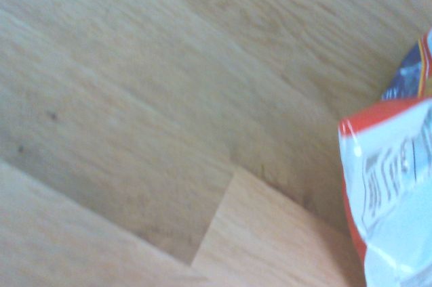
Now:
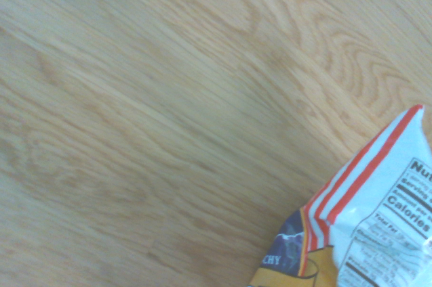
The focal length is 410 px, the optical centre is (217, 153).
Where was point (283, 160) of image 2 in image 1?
[398, 14]
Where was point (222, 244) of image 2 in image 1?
[343, 79]
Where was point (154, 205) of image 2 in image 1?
[286, 36]
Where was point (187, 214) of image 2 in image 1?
[313, 48]
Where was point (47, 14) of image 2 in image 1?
out of view
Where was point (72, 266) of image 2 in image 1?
[224, 73]
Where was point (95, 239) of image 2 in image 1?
[240, 55]
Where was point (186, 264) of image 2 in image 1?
[313, 90]
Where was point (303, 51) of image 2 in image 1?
out of view
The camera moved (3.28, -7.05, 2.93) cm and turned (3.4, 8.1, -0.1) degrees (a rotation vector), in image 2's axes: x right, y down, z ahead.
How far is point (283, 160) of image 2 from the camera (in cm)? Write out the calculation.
Match in image 1: (398, 14)
Lens distortion: small
Without the rotation = (398, 14) rotated by (-3.4, -8.1, 0.1) degrees = (330, 47)
Shift in y = 47 - 160 = -113 px
Pixels from centre = 47 - 153 = -106 px
Depth = (focal length * move down - pixels from centre * move ahead) / shift = (410 * (-7.05) - (-106) * 2.93) / (-113) = (-2890.5 - (-310.58)) / (-113) = -2579.92 / (-113) = 22.8 cm
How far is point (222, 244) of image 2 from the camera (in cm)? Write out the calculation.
Match in image 1: (343, 79)
Lens distortion: small
Without the rotation = (343, 79) rotated by (-3.4, -8.1, 0.1) degrees = (281, 106)
Shift in y = 106 - 244 = -138 px
Pixels from centre = 106 - 153 = -47 px
Depth = (focal length * move down - pixels from centre * move ahead) / shift = (410 * (-7.05) - (-47) * 2.93) / (-138) = (-2890.5 - (-137.71)) / (-138) = -2752.79 / (-138) = 19.9 cm
